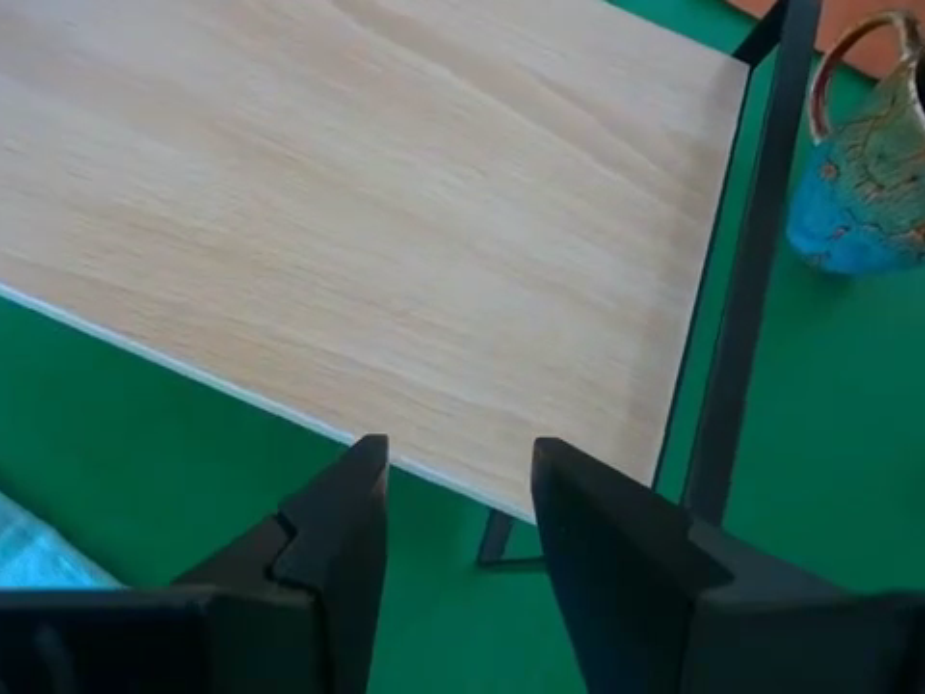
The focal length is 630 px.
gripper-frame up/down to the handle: up by 10.2 centimeters
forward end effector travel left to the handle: 27.0 centimeters
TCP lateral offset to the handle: right by 25.6 centimeters
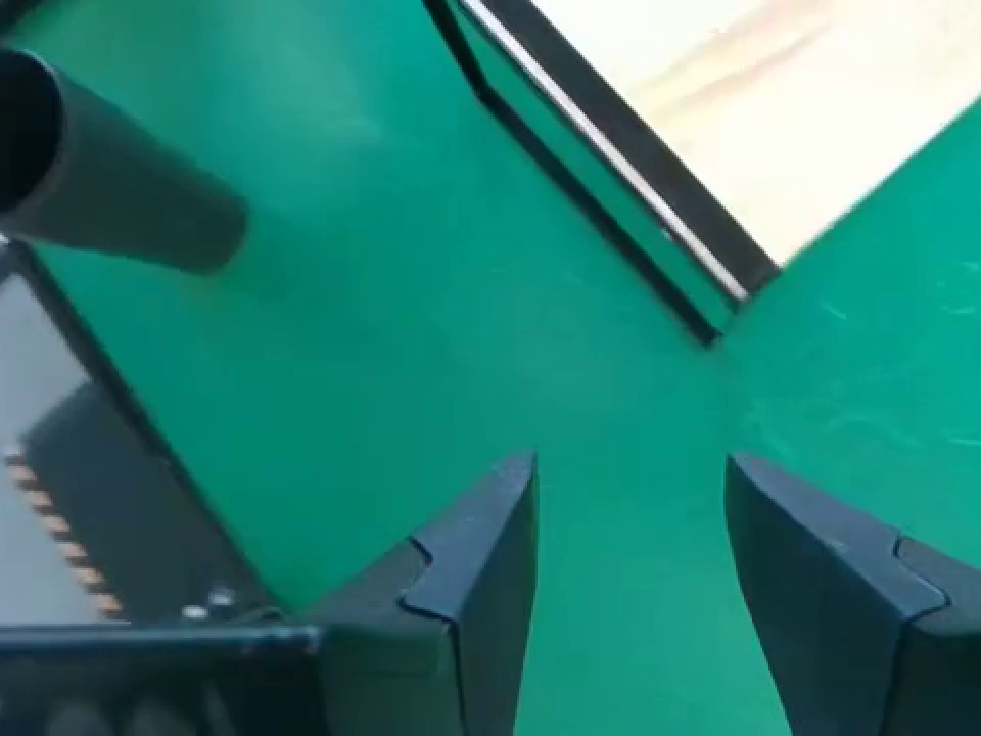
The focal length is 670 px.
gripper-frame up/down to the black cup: up by 3.6 centimeters
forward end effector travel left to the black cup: 18.2 centimeters
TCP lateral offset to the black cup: left by 22.8 centimeters
